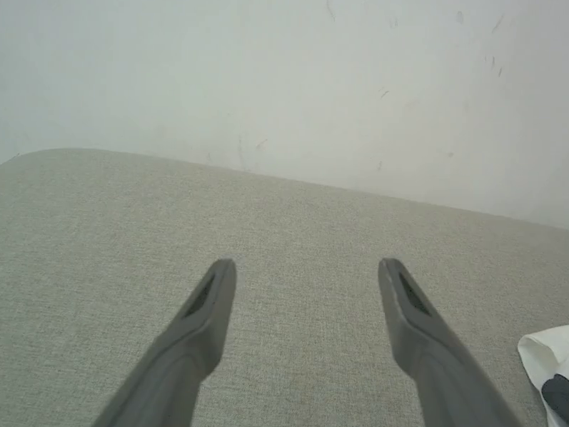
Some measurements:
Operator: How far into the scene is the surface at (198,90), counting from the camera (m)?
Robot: 0.621
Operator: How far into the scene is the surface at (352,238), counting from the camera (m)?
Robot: 0.374
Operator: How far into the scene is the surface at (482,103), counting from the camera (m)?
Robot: 0.584
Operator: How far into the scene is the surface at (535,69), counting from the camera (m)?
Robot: 0.547
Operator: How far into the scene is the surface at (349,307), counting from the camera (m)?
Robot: 0.285
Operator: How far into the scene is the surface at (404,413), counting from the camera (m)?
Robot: 0.220
